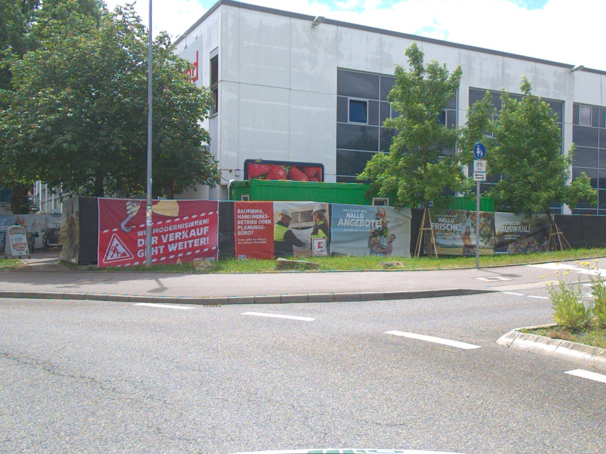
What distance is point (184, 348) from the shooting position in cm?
776

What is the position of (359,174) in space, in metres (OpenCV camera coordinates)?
(2.67, -2.39, 28.94)

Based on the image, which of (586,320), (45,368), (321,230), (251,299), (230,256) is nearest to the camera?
(45,368)

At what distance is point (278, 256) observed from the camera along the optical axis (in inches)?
785

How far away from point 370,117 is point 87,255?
15905 mm

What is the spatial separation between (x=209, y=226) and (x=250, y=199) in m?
2.87

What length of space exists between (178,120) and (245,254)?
17.9 ft

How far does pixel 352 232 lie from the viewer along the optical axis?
21528mm

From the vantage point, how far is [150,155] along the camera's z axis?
56.1 ft

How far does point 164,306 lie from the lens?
38.1 feet

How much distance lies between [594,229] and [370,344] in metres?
23.2

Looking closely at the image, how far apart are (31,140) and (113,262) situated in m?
3.96

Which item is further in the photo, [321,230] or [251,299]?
[321,230]

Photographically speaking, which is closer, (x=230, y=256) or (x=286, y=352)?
(x=286, y=352)

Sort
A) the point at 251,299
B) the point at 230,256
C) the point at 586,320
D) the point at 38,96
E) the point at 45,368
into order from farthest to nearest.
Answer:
the point at 230,256, the point at 38,96, the point at 251,299, the point at 586,320, the point at 45,368

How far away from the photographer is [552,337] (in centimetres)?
705

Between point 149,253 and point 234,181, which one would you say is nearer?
point 149,253

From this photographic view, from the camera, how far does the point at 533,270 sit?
15417 mm

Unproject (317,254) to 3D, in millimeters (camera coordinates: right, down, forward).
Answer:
(490, 898, 20719)

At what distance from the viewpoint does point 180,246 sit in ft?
61.4

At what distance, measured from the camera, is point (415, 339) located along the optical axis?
25.9 feet

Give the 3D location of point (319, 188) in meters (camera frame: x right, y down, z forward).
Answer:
(0.62, -1.33, 22.38)

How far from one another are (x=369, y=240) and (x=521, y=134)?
27.9 feet
